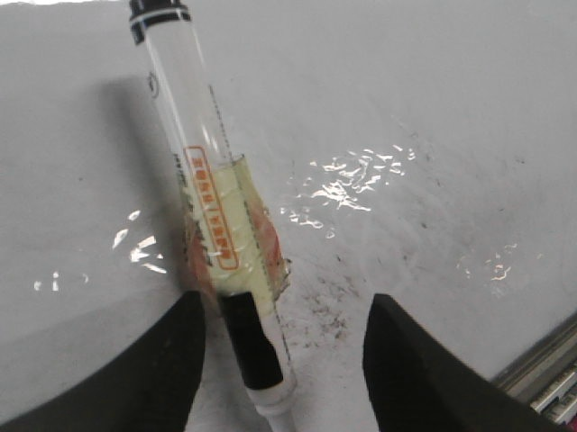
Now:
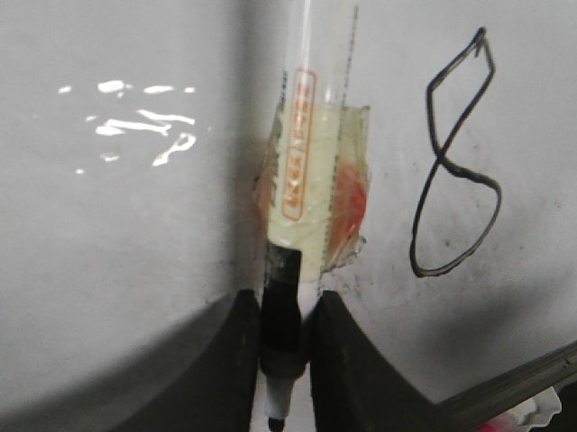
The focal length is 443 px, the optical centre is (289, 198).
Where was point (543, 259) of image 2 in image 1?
[531, 214]
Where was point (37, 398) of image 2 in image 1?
out of view
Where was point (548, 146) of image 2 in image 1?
[484, 113]
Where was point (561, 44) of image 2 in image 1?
[454, 27]
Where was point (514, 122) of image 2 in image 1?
[439, 103]
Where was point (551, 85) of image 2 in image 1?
[461, 63]
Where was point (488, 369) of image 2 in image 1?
[524, 336]
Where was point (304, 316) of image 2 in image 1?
moved
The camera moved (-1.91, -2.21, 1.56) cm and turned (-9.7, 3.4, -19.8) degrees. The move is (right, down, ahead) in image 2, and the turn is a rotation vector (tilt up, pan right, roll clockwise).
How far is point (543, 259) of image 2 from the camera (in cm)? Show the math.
In image 1: (531, 214)
Lens distortion: small
With the camera's turn undone = (531, 214) rotated by (9.7, -3.4, 19.8) degrees = (491, 215)
Shift in x = 491 - 543 = -52 px
Pixels from centre = 491 - 289 = 202 px
Depth = (focal length * move right - pixels from centre * move ahead) / shift = (443 * (-1.91) - 202 * 1.56) / (-52) = (-846.13 - 315.12) / (-52) = -1161.25 / (-52) = 22.3 cm
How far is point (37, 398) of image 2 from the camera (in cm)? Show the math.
In image 1: out of view, so can't triangulate
Estimated depth ~ 10.6 cm
